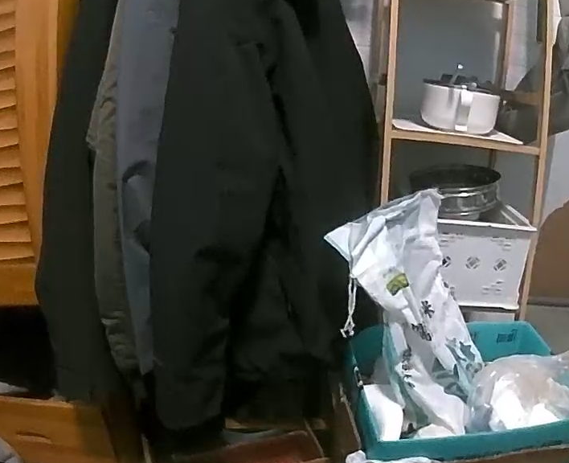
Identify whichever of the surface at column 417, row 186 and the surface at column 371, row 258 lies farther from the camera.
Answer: surface at column 417, row 186
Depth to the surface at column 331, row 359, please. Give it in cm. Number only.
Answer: 73.2
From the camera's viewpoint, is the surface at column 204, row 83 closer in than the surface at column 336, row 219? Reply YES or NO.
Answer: YES
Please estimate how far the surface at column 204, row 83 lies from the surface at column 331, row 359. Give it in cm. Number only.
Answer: 44.1
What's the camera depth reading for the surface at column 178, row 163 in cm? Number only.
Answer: 60.6
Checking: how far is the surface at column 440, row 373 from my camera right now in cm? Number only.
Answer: 66.1
